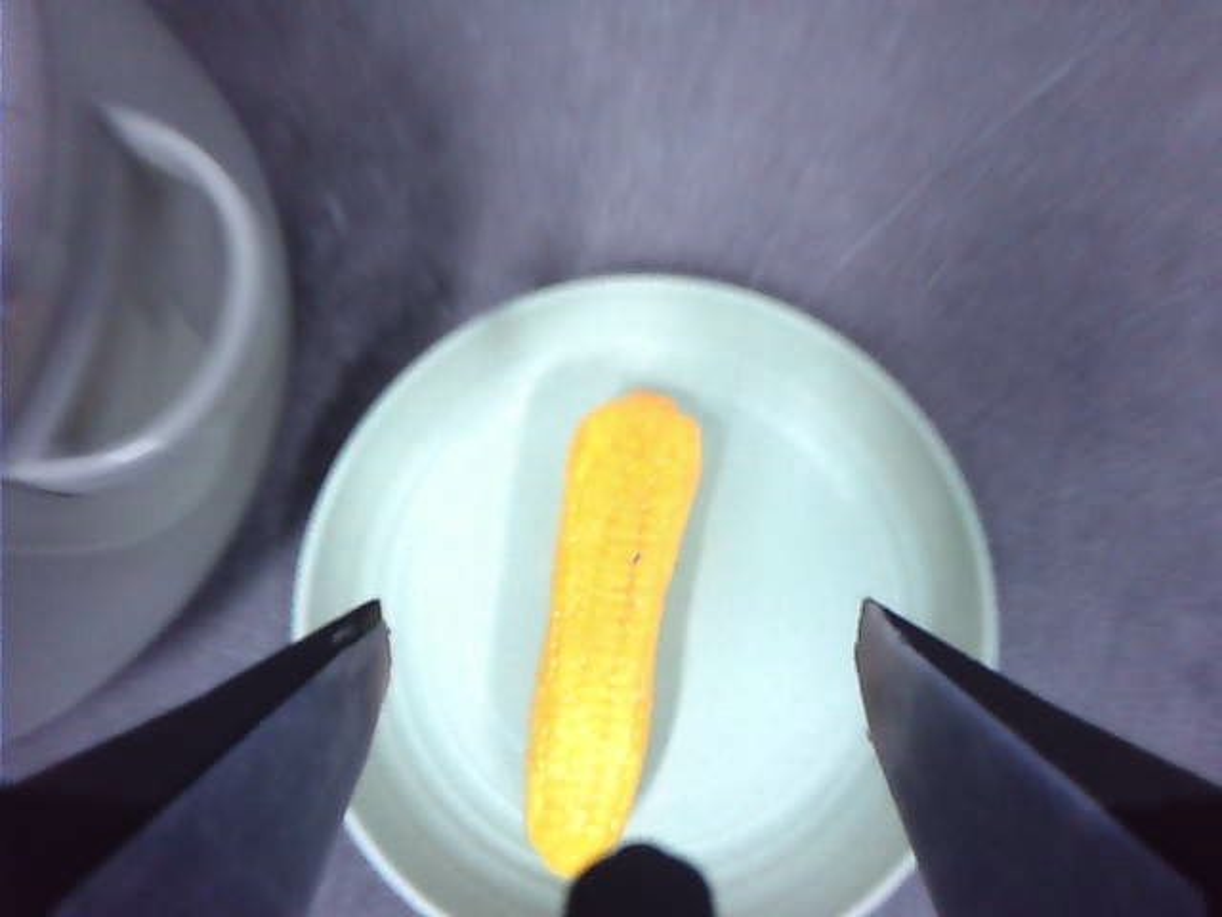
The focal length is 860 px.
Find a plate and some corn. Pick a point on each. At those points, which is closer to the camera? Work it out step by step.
Plate: at (842, 518), depth ~ 27.6 cm
Corn: at (615, 618), depth ~ 23.7 cm
Compare the depths: 23.7 < 27.6
Closer to the camera: corn
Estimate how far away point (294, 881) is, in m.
0.101
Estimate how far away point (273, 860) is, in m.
0.096
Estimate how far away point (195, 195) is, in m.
0.177
